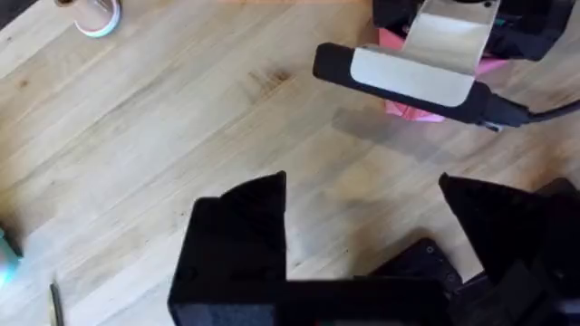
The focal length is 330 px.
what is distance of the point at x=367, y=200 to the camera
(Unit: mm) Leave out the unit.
444
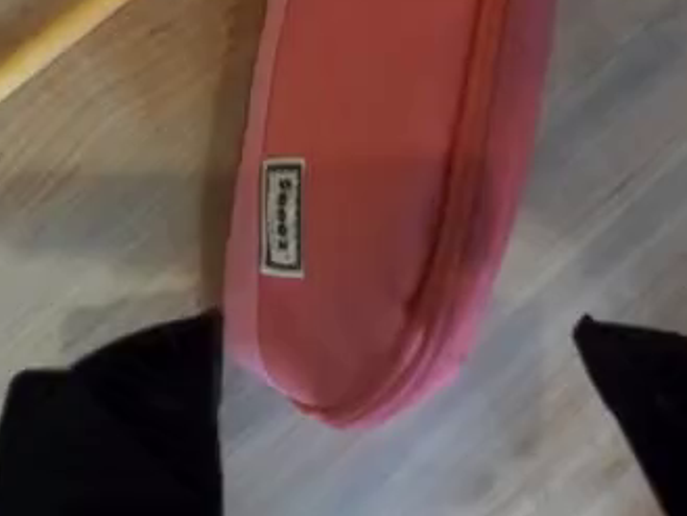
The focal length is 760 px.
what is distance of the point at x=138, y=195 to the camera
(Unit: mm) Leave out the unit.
270
